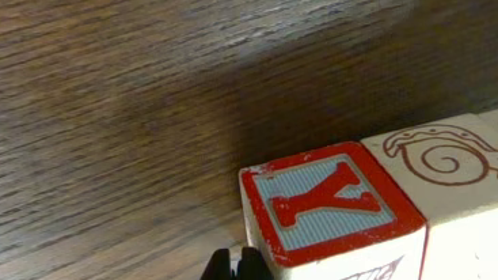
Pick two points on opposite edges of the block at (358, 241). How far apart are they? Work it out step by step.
Physical size ≈ 3.0 cm
Edge pixels: (270, 266), (423, 224)
Apparent size = sqrt((423 - 270)^2 + (266 - 224)^2) = 159 px
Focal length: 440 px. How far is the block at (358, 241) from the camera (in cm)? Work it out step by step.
Depth = focal length * physical size / apparent size = 440 * 3.0 / 159 = 8.3 cm
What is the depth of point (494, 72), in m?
0.120
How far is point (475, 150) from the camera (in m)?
0.100
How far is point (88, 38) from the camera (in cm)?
7.7
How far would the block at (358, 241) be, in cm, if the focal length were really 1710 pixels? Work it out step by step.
Depth = focal length * physical size / apparent size = 1710 * 3.0 / 159 = 32.3 cm
